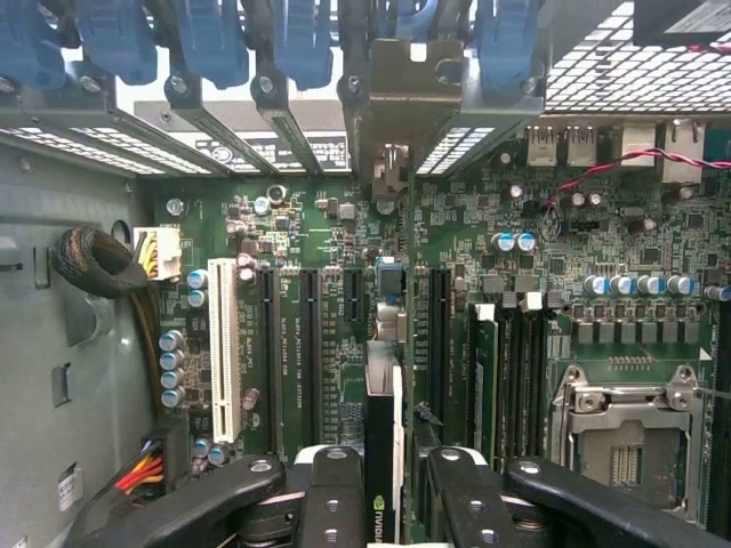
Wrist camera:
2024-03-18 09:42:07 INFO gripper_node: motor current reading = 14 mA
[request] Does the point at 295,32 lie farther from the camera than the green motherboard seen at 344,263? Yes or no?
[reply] No
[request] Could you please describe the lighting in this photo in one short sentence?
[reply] The scene is well lit, with bright light coming through the openings along the top.
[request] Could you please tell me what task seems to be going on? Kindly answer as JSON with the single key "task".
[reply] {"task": "inserting or removing a graphics card in a computer"}
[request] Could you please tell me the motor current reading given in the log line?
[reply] 14 mA
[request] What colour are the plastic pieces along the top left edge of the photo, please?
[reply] Blue
